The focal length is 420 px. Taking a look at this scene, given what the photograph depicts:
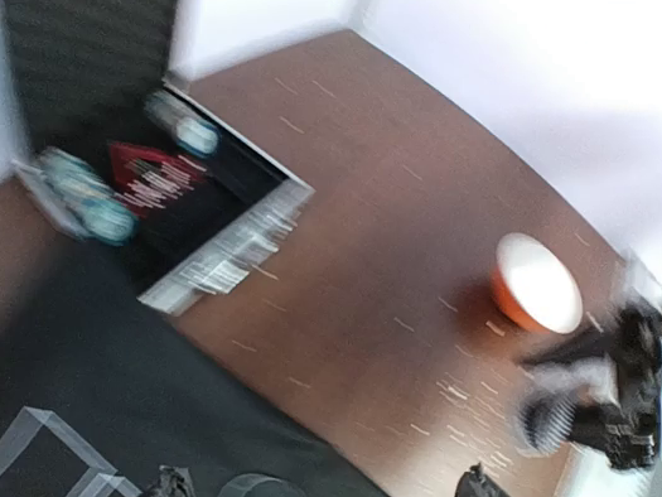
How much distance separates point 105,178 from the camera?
0.388m

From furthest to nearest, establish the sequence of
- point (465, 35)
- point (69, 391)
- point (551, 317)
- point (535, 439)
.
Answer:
1. point (465, 35)
2. point (551, 317)
3. point (69, 391)
4. point (535, 439)

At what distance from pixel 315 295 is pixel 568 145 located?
0.574 metres

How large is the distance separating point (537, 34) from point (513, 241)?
376 mm

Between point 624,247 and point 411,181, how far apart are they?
1.612 feet

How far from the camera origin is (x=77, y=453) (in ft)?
0.854

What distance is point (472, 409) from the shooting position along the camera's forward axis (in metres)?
0.401

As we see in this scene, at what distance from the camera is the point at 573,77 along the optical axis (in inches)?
24.13

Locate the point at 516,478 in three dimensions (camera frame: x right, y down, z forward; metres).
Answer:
(0.197, 0.237, 0.370)

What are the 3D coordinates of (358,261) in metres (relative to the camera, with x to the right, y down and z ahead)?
(0.030, 0.014, 0.455)

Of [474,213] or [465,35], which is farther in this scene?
[465,35]

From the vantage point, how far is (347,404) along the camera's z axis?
364mm

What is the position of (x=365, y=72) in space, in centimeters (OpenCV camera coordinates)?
(5.9, -29.9, 68.0)

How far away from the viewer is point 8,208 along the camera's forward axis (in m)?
0.352

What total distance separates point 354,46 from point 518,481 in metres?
0.726

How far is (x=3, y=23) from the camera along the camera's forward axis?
0.716 ft

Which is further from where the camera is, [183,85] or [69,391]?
[183,85]

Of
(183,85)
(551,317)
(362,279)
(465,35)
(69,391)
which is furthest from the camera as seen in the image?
(465,35)

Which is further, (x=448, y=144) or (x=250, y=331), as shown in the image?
(x=448, y=144)

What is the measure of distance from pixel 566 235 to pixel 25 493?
2.529 feet

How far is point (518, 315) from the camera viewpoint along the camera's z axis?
44.9 cm

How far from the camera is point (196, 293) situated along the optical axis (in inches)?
13.81

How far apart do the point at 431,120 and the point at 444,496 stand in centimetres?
54.8
